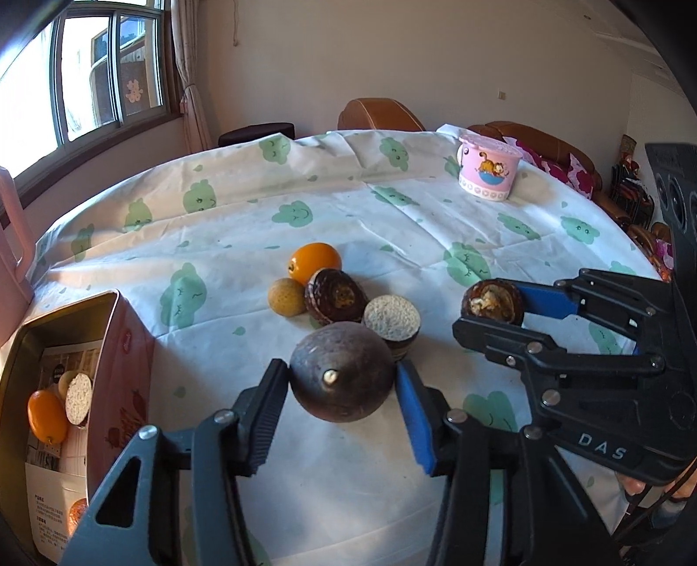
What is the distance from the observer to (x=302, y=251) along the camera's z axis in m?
0.182

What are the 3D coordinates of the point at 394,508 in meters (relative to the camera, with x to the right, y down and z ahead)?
(0.022, 0.102, 0.088)

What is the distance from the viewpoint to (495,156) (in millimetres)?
303

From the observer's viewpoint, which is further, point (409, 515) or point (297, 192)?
point (297, 192)

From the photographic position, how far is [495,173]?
31.9 cm

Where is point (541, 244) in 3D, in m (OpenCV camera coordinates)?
(0.238, -0.051, 0.267)

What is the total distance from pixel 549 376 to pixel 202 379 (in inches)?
6.87

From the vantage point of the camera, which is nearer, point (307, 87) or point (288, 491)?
point (288, 491)

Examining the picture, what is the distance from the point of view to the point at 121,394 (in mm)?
93

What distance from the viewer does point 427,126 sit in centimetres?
215.0

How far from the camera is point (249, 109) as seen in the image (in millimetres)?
1891

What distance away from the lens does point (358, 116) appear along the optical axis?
1.300 m

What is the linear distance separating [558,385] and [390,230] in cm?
20.7

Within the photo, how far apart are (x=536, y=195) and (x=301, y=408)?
17.74 inches

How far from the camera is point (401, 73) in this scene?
5.885 feet

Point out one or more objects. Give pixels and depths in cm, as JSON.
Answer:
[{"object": "worktop", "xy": [348, 208], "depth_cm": 29.2}, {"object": "tin", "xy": [125, 331], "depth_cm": 11.7}, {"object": "big brown fruit", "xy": [341, 376], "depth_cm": 9.6}]

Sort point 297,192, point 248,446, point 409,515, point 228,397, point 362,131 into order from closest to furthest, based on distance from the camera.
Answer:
1. point 248,446
2. point 409,515
3. point 228,397
4. point 297,192
5. point 362,131

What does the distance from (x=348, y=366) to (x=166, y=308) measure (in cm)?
16.1
